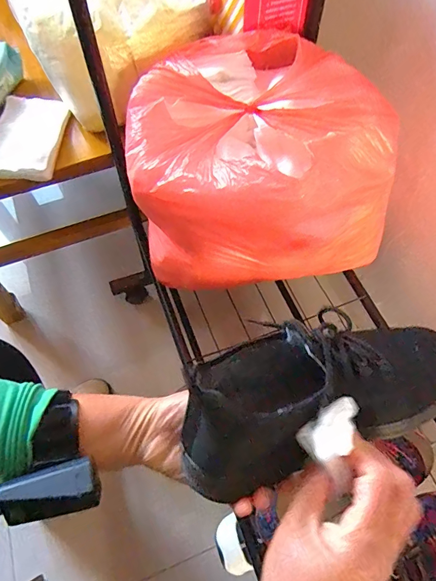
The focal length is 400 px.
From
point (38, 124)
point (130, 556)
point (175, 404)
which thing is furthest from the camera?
point (130, 556)

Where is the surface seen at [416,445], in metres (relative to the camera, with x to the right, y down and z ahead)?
(0.244, 0.191, 0.490)

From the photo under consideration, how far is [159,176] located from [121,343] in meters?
0.645

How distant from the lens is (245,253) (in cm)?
48.7

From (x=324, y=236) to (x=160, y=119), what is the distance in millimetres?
232

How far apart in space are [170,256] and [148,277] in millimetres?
352

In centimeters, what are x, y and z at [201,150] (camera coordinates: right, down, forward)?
(-1.8, -15.1, 43.0)

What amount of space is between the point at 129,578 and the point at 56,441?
0.519m

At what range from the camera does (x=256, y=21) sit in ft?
1.678

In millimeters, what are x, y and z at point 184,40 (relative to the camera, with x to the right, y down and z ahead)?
(-45, -340, 542)

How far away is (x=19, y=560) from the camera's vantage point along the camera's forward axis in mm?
666

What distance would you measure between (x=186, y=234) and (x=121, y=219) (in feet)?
1.092

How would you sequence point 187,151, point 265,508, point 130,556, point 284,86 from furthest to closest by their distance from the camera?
1. point 130,556
2. point 284,86
3. point 187,151
4. point 265,508

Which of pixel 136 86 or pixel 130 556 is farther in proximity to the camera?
pixel 130 556

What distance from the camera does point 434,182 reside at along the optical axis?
569 millimetres

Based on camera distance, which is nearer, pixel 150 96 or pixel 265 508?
pixel 265 508

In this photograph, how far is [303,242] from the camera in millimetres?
467

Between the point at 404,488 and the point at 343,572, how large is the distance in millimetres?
69

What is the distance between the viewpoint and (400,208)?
0.639 meters

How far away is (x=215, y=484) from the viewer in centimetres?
29.7

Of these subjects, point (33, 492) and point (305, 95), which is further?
point (305, 95)

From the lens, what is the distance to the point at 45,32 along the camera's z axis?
526 mm

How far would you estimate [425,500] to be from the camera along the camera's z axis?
0.463 metres
